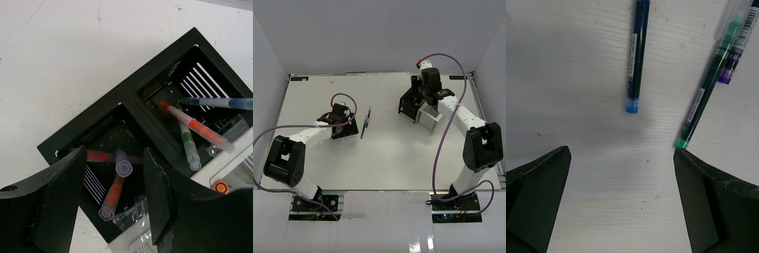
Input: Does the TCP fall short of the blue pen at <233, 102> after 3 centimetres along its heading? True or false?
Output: true
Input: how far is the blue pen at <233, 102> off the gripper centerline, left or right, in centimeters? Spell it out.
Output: right by eleven centimetres
